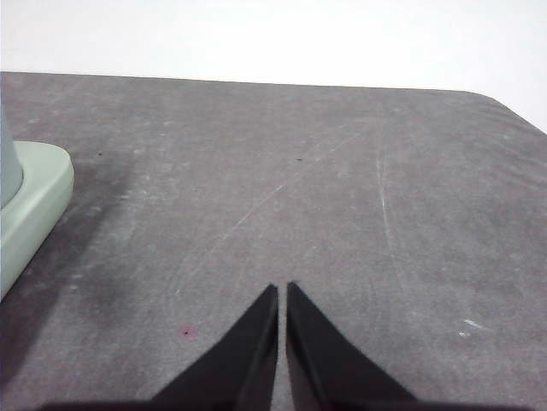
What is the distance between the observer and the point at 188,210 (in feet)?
1.167

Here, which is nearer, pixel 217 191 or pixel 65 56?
pixel 217 191

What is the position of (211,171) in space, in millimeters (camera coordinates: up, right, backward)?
(35, -74, -415)

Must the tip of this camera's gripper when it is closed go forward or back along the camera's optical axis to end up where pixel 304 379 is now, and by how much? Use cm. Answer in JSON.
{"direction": "back", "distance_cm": 3.6}

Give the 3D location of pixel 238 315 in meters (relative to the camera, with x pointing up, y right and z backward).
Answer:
(-0.075, -0.028, -0.259)

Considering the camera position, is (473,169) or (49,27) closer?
(473,169)

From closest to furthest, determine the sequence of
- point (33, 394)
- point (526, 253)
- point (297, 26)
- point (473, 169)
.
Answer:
point (33, 394), point (526, 253), point (473, 169), point (297, 26)

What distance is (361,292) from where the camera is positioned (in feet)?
0.931

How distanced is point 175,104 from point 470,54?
0.511 meters

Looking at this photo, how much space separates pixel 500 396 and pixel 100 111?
540 mm

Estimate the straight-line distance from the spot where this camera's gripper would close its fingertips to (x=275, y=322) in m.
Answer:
0.020

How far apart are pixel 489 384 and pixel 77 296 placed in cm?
26.8

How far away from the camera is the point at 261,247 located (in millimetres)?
318

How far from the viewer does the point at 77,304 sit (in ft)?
0.850

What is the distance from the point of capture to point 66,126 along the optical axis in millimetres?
486

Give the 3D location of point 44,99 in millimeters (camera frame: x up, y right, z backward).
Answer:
(150, -338, -555)

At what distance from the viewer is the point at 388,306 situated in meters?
0.275

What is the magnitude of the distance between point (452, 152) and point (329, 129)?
0.160 meters

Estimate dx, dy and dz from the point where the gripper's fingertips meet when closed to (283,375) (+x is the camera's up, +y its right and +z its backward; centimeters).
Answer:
(-7.0, 0.1, -10.3)

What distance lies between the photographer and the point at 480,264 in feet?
1.045

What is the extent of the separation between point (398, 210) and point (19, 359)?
32.0cm

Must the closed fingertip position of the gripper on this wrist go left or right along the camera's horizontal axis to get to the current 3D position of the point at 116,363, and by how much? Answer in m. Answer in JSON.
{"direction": "left", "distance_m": 0.096}

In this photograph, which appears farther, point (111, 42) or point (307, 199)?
point (111, 42)

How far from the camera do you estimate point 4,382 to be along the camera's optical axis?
211 mm

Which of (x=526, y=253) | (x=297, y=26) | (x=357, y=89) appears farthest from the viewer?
(x=357, y=89)

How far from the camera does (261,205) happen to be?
1.213 ft

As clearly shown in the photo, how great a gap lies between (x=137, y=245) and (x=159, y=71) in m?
0.456
